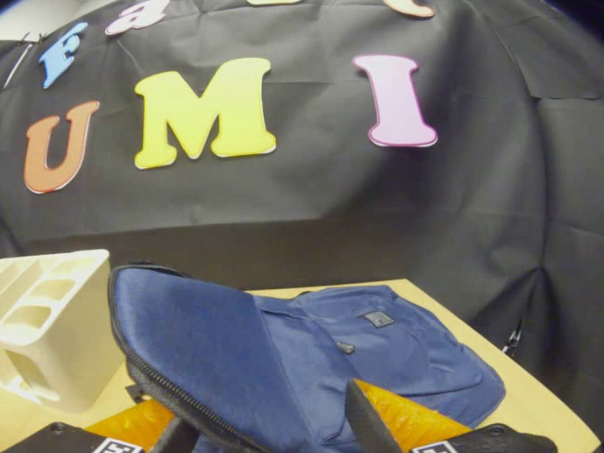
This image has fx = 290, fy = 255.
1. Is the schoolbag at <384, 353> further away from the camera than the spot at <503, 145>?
no
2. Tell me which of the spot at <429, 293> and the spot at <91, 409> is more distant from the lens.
spot at <429, 293>
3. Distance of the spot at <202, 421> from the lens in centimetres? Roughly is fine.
8
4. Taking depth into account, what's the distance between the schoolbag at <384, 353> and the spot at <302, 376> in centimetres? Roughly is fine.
9
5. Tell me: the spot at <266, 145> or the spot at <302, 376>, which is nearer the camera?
spot at <302, 376>
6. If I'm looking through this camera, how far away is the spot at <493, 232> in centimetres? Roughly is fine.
61
